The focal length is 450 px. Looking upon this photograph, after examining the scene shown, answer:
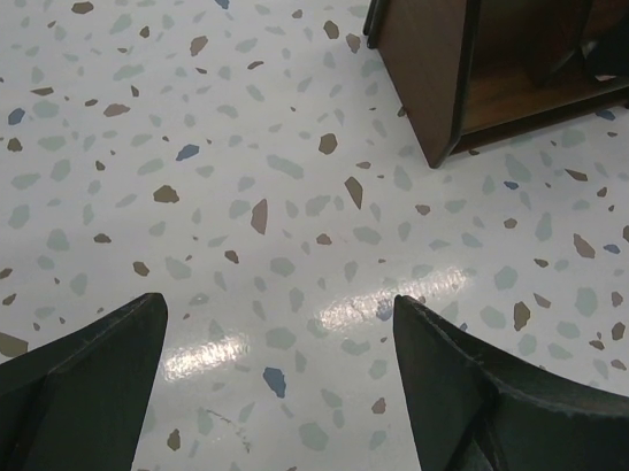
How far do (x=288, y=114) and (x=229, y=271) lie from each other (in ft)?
0.448

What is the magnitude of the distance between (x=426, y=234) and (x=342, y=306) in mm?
83

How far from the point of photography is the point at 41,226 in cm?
32.5

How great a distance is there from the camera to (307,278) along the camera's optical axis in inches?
12.62

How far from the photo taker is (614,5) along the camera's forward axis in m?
0.294

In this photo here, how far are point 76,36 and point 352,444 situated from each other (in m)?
0.395

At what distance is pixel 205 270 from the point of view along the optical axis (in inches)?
12.57

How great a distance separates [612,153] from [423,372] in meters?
0.340

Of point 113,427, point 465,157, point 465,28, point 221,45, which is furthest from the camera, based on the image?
point 221,45

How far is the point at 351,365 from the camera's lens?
0.303 meters

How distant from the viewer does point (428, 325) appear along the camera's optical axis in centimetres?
11.3

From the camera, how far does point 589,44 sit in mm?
309

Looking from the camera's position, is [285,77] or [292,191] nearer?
[292,191]

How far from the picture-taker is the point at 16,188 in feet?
1.094

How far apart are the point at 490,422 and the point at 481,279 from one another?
10.45 inches

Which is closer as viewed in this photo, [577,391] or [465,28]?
[577,391]

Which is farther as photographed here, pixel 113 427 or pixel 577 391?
pixel 113 427

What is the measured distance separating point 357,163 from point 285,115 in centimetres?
7.1

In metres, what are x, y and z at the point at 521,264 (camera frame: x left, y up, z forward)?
(-0.151, -0.021, 0.329)

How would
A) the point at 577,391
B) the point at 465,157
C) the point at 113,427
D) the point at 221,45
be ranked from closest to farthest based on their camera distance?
the point at 577,391 → the point at 113,427 → the point at 465,157 → the point at 221,45

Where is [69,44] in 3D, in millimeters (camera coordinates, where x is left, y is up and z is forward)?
(211, 165, 376)

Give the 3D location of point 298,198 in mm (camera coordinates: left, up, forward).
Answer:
(12, 28, 339)

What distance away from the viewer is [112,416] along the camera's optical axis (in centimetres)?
10.5
